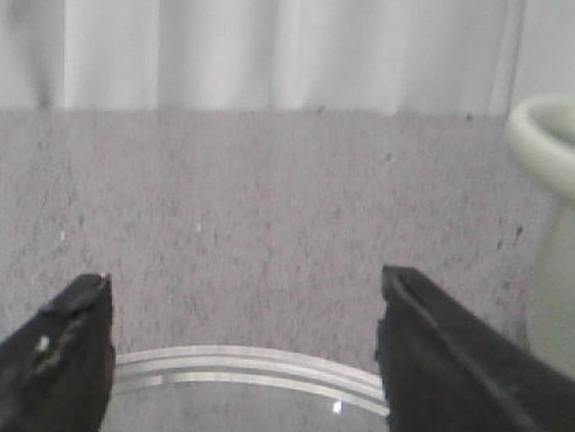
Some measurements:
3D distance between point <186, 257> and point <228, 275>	3 cm
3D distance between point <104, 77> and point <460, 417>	52 cm
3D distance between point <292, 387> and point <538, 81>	43 cm
